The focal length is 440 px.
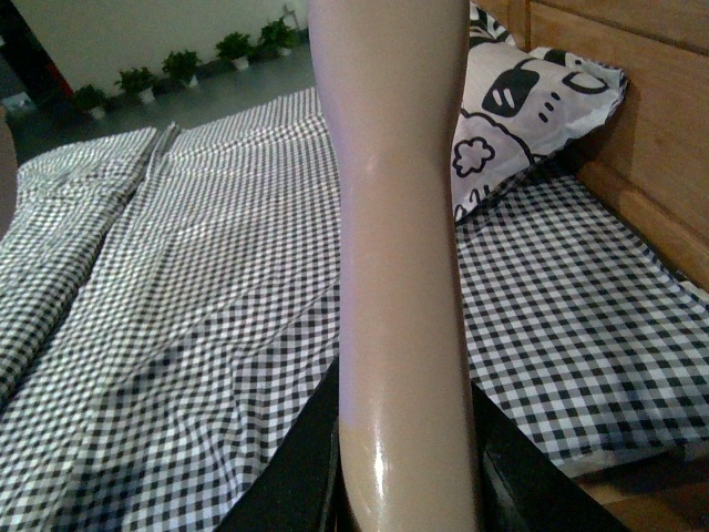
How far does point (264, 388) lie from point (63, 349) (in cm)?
44.9

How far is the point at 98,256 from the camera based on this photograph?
1.04m

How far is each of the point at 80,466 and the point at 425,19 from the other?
707 mm

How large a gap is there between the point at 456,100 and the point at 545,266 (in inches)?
23.02

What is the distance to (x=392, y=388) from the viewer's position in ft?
0.24

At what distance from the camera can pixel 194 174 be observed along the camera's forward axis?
1.25 m

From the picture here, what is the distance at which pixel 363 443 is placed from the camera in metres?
0.07

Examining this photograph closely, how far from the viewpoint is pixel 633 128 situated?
616mm

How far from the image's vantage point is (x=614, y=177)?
2.270 feet

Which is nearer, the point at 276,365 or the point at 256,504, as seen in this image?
the point at 256,504

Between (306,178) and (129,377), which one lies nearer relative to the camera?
(129,377)

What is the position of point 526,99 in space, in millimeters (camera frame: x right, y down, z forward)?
(266, -265, 673)

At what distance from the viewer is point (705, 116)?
19.31 inches

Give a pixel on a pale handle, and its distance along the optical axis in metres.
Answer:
[399, 222], 0.086 metres

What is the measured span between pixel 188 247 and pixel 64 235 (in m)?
0.34

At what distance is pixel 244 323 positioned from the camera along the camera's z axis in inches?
28.68

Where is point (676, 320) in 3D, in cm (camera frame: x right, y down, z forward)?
(38.0, 5.8, 51.4)

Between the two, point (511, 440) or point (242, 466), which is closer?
point (511, 440)
